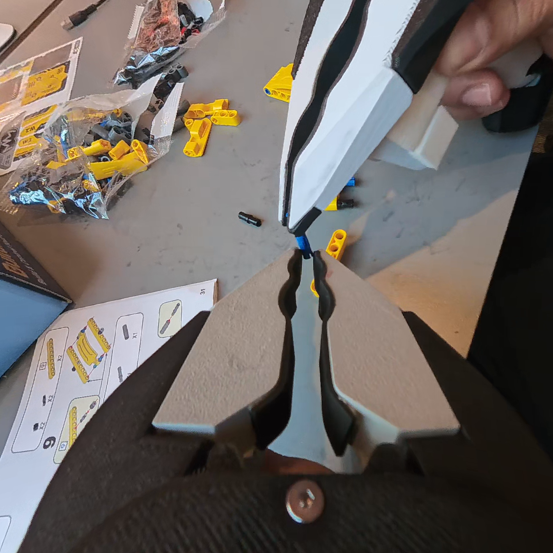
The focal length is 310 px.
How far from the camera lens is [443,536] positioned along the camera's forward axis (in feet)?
0.140

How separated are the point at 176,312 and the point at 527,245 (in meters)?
0.265

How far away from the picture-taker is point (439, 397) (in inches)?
2.60

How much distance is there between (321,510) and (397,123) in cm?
12.1

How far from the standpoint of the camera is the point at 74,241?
0.833ft

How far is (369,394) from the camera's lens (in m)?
0.068

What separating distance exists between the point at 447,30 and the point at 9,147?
40.0 cm

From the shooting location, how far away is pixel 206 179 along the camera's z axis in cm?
23.7

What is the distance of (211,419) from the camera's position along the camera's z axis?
67 millimetres

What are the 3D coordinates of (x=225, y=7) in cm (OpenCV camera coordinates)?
(-4.7, -26.8, 32.7)

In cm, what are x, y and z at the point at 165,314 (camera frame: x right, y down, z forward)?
(-6.5, 2.4, 19.9)

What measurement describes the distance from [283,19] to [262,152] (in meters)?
0.155

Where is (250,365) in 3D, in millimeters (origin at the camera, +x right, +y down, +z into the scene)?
(-6, 22, 78)

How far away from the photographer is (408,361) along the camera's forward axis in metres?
0.075

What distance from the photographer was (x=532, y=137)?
0.167 metres

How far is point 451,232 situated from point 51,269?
10.70 inches

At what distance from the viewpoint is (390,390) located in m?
0.069
